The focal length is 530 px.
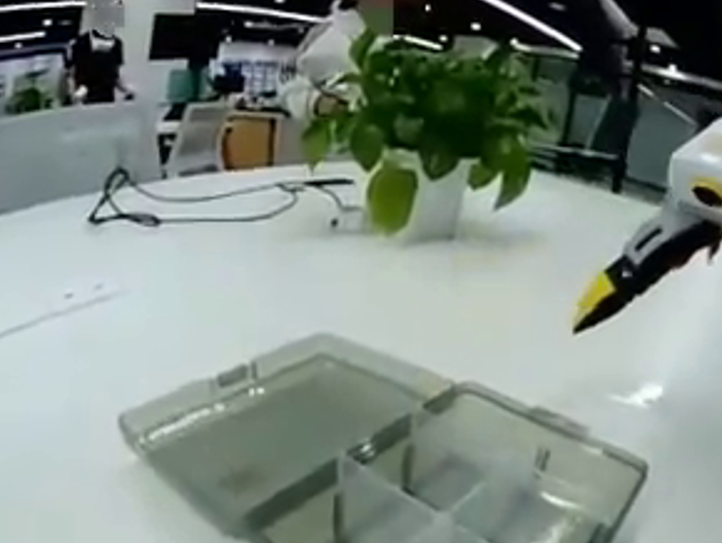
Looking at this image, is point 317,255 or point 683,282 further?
point 683,282

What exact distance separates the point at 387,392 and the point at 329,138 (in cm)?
46.1

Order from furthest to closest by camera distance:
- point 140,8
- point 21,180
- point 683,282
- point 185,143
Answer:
point 140,8
point 185,143
point 21,180
point 683,282

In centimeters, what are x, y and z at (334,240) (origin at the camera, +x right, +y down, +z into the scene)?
(-3.6, -4.3, 71.8)

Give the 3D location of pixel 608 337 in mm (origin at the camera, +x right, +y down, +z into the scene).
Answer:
(249, 61, 486)

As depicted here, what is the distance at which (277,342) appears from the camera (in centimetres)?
42.2

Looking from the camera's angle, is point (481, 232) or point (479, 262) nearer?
point (479, 262)

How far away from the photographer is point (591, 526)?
232 mm

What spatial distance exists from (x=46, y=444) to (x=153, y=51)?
383.2 cm

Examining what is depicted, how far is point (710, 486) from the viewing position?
0.869 feet

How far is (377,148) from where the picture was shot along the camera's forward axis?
27.01 inches

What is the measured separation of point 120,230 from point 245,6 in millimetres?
5120

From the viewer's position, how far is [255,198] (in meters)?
0.972

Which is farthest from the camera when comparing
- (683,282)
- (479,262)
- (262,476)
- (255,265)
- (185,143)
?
(185,143)

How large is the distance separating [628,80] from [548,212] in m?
1.253

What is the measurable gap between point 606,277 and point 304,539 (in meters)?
0.277

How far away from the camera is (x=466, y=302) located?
536mm

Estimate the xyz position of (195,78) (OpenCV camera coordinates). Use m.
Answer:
(-1.263, -1.483, 3.648)

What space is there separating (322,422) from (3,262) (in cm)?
58.2

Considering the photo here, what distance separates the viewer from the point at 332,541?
22.0 centimetres

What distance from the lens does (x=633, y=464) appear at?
21.9 cm

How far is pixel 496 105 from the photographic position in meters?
0.667
